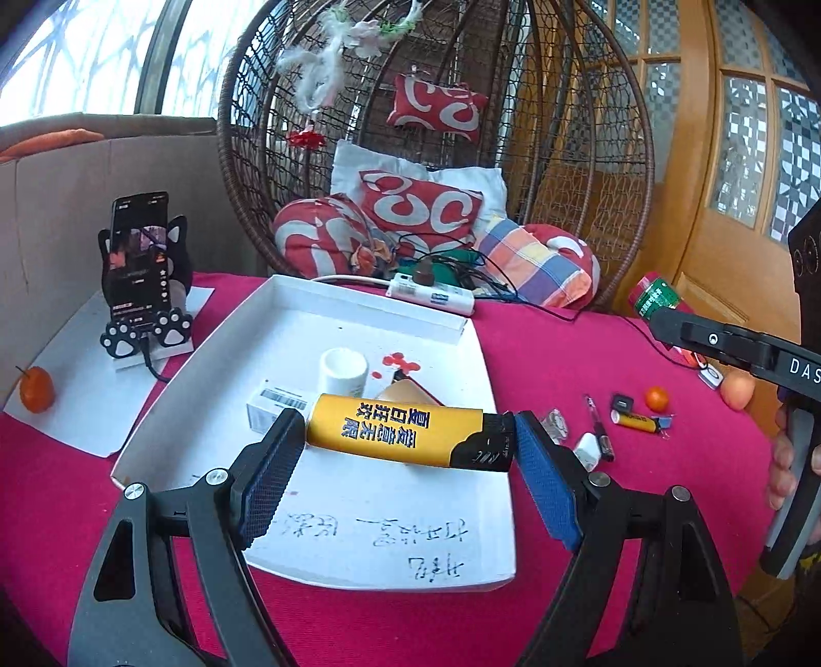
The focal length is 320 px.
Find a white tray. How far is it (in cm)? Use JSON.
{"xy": [359, 560], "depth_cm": 15.8}
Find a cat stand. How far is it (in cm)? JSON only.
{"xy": [179, 260], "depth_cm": 29.2}
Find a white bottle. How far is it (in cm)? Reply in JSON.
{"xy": [343, 372], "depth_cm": 21.8}
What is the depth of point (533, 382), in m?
0.36
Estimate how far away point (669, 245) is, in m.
0.58
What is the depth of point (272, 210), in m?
0.57
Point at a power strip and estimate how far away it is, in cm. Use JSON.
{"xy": [431, 295], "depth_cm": 45.1}
